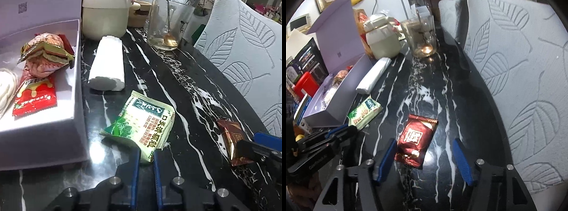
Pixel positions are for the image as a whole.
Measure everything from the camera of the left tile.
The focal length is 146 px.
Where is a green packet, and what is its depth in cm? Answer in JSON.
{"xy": [141, 124], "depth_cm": 13.5}
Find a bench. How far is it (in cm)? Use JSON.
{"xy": [193, 88], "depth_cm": 21.3}
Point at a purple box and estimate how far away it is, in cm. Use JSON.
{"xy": [27, 139], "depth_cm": 6.9}
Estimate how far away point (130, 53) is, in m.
0.244
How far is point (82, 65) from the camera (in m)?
0.194
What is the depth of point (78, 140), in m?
0.090
